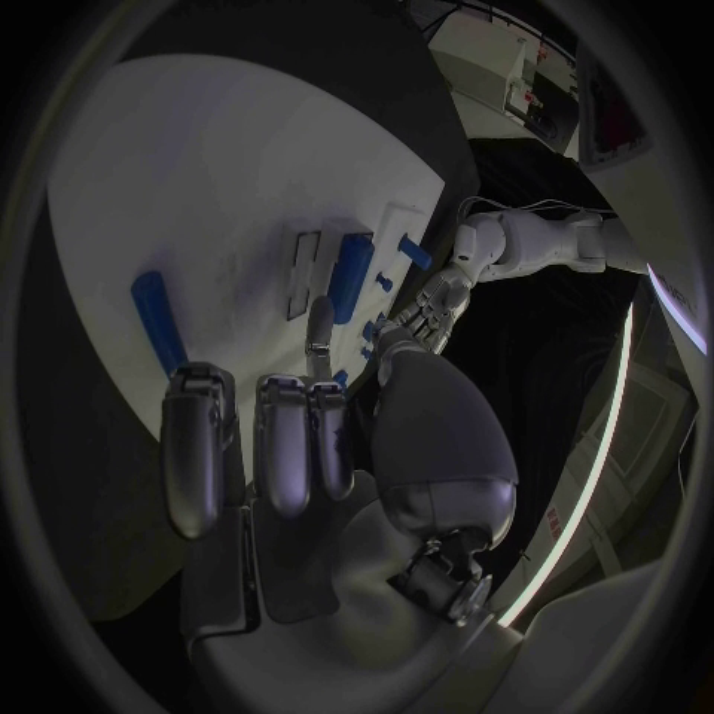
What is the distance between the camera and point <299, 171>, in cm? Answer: ~9.4 cm
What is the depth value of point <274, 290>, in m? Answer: ~0.130 m
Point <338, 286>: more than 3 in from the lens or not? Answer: Yes
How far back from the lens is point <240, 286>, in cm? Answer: ~10.6 cm
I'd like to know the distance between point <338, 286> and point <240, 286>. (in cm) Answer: ~7.5 cm
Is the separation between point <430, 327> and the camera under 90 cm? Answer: Yes
